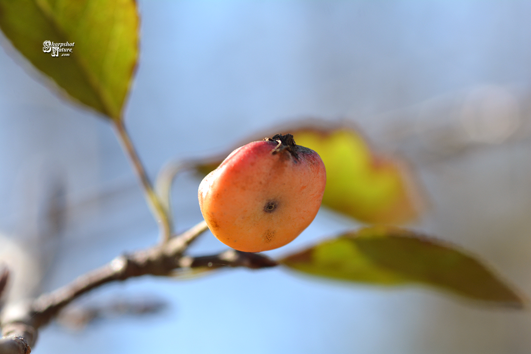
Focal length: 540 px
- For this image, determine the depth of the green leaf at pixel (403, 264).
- It's 7.5 cm away.
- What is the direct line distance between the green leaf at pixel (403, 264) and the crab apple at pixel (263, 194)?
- They're about 3.2 cm apart.
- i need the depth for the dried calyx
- 5.3 cm from the camera.
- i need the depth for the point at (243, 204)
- Maybe 5.3 cm.
